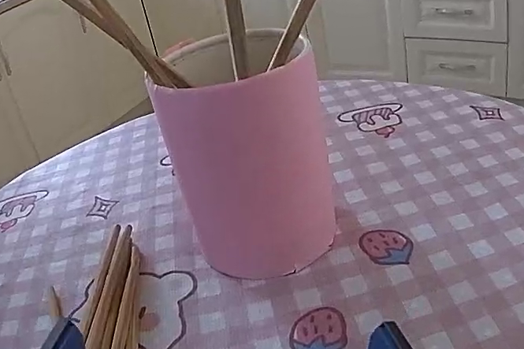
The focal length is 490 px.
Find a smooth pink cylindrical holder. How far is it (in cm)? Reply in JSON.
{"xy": [246, 147], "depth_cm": 20.7}
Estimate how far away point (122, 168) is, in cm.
38.7
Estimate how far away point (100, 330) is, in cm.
23.0
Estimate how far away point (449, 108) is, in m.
0.353
